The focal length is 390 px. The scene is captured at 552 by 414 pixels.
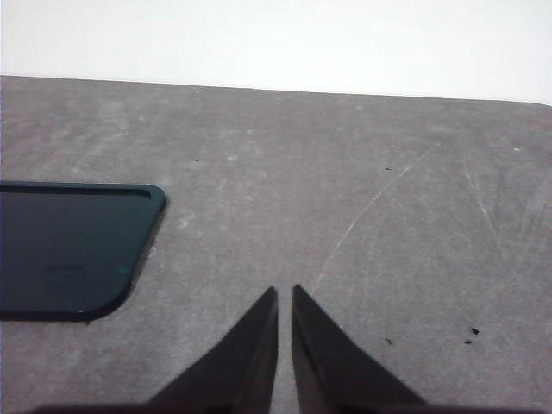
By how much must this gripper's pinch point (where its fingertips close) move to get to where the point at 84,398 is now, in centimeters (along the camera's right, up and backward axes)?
(-10.9, -7.5, -8.9)

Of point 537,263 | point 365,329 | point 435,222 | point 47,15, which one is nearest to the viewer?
point 365,329

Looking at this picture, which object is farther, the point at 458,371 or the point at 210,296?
the point at 210,296

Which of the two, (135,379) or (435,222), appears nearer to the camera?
(135,379)

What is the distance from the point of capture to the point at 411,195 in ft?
1.364

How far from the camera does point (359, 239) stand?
34.5 cm

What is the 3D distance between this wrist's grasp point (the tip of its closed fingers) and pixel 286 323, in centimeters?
14.6

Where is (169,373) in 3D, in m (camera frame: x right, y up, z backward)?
(-0.066, -0.097, -0.228)

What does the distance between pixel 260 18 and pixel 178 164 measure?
1.071 ft

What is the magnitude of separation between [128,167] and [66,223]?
0.367 ft

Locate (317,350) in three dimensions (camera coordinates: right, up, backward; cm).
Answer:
(0.7, -3.1, -8.3)

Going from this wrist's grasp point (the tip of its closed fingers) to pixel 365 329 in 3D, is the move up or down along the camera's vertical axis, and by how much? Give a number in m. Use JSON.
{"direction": "down", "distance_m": 0.053}

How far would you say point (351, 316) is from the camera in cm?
27.0

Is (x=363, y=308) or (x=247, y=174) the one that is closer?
(x=363, y=308)

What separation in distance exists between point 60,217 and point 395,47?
0.566 meters

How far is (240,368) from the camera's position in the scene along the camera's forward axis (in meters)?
0.077

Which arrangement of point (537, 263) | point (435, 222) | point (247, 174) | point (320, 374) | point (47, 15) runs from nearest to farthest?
point (320, 374) < point (537, 263) < point (435, 222) < point (247, 174) < point (47, 15)

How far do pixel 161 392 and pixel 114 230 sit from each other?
28.5cm

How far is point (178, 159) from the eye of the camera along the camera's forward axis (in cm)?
45.4

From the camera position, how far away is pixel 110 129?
51.1 centimetres

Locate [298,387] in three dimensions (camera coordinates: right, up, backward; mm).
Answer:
(4, -51, -110)

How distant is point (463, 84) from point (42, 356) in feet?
2.348

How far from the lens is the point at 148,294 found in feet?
0.911

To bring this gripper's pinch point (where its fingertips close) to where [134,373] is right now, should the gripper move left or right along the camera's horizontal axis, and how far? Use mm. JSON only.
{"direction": "left", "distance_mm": 87}

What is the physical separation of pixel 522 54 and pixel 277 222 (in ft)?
1.893

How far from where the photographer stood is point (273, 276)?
300 mm

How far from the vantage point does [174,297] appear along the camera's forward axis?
0.277 metres
